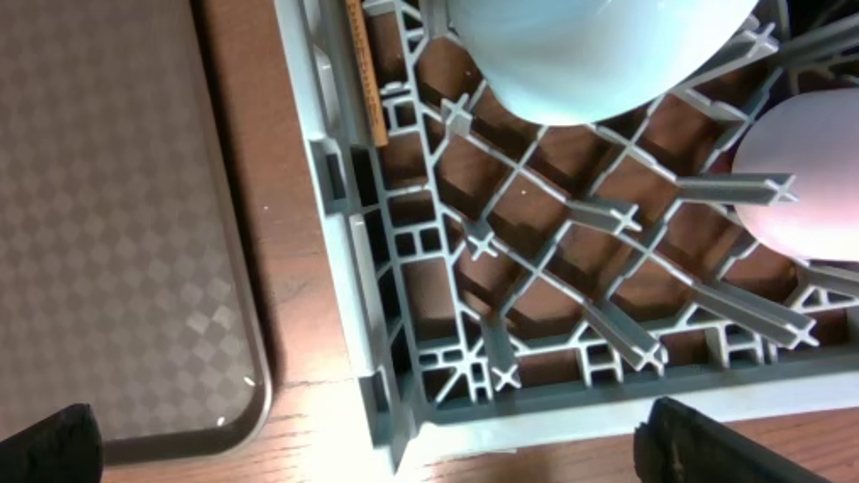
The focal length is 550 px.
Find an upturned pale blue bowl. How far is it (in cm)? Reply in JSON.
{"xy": [604, 22], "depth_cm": 17.7}
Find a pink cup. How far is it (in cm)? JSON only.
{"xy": [841, 183], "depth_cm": 18.7}
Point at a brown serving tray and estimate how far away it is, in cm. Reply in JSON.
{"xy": [29, 200], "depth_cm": 34.4}
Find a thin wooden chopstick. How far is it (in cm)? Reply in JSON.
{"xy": [365, 63], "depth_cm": 28.0}
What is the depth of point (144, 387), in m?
0.349
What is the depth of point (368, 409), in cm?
21.8
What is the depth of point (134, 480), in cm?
35.9
